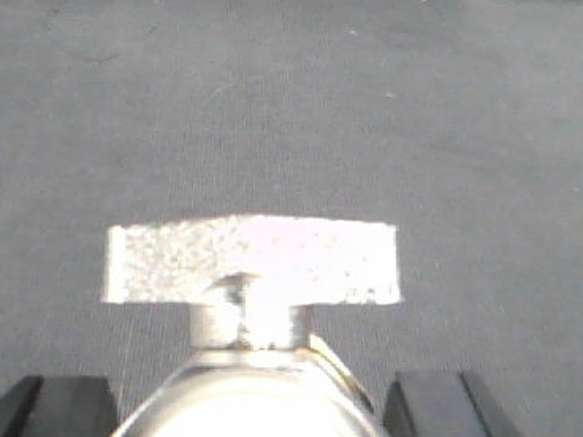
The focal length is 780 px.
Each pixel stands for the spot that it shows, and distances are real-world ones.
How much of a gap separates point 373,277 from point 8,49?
635 millimetres

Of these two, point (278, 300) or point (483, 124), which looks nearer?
point (278, 300)

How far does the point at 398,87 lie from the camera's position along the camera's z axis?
708mm

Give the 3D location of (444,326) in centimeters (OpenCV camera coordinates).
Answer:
(9.3, 6.6, 48.7)

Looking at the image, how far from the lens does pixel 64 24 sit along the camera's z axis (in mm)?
724

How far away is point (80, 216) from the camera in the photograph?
518mm

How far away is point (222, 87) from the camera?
67.1cm

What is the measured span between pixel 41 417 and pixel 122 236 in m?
0.031

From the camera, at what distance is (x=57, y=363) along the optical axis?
0.426 metres

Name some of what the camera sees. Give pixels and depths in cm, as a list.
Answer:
- belt [303, 95]: 67.6 cm
- flat silver handle [251, 265]: 11.4 cm

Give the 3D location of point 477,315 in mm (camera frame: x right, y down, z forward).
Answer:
(115, 61, 499)

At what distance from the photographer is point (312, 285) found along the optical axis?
115 mm

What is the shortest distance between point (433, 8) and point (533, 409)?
51.1 centimetres

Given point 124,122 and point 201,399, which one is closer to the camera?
point 201,399

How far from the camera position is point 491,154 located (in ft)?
2.118

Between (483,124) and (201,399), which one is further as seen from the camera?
(483,124)

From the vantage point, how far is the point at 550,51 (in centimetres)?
79.9

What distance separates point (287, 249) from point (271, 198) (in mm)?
445
